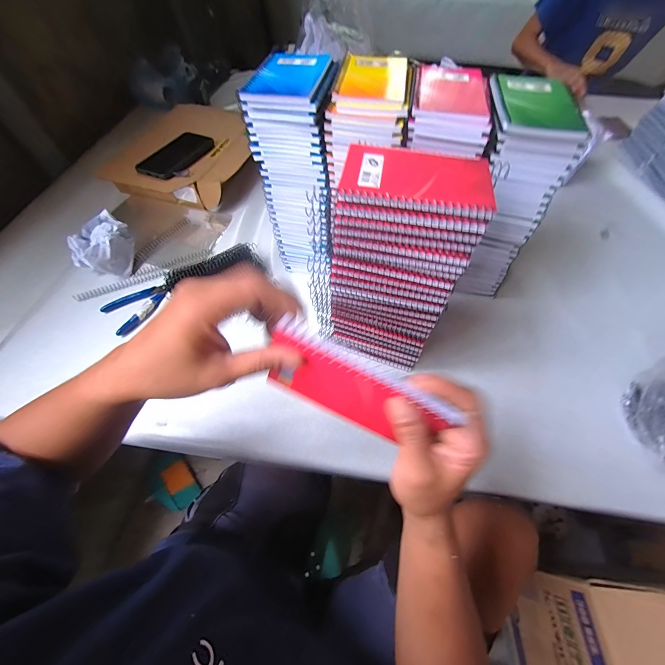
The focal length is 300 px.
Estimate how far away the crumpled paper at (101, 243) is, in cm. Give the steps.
Edge pixels: (105, 209), (105, 274)
Physical size parallel to the image plane ≈ 11.6 cm
Size in the image = 274 − 209 = 65 px
Depth = focal length × physical size ÷ size in the image = 300 × 11.6 ÷ 65 = 53.5 cm
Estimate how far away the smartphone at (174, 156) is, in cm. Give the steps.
Edge pixels: (147, 176), (206, 136)
Physical size parallel to the image plane ≈ 15.6 cm
Size in the image = √((206 − 147)² + (176 − 136)²) = 71 px
Depth = focal length × physical size ÷ size in the image = 300 × 15.6 ÷ 71 = 65.9 cm
